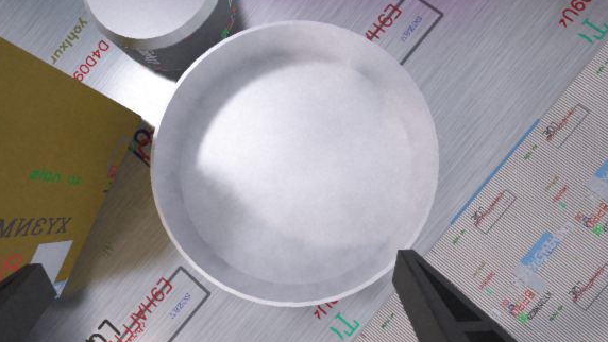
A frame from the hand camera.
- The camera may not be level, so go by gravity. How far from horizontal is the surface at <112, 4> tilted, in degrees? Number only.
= 0
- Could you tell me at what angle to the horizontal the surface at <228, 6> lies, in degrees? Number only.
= 90
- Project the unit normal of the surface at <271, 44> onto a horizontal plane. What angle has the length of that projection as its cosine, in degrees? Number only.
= 6
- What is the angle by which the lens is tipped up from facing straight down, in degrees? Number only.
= 8
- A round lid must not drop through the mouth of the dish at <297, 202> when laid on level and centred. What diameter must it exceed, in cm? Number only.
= 14.3
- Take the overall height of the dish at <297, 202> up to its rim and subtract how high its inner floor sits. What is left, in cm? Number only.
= 2.8
